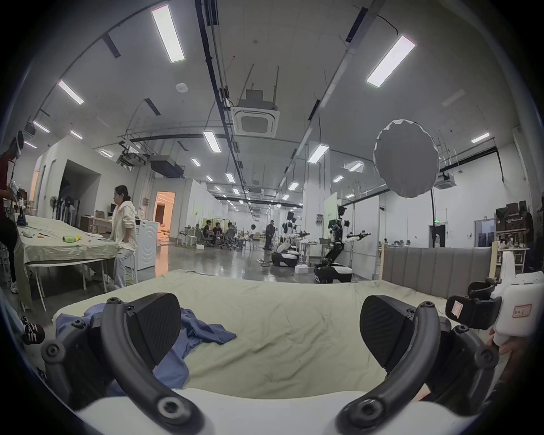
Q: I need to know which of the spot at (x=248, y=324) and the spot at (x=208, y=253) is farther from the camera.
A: The spot at (x=208, y=253), I'd say.
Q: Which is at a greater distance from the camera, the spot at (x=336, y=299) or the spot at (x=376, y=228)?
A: The more distant is the spot at (x=376, y=228).
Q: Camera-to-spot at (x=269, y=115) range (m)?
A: The camera is 3.01 m from the spot at (x=269, y=115).
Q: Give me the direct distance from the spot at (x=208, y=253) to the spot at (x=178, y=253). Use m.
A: roughly 1.09 m
